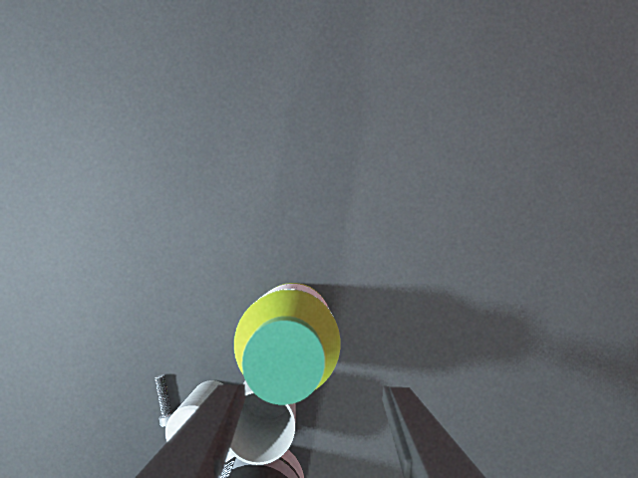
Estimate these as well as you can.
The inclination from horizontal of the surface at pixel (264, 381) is 0°.
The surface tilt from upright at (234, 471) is 0°.
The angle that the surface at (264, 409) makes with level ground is 0°.
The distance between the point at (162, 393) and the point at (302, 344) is 14.3 centimeters.
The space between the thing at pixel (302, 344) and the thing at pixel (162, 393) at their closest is 6.2 centimeters.
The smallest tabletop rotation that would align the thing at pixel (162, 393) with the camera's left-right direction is 78°.
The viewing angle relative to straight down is 4°.
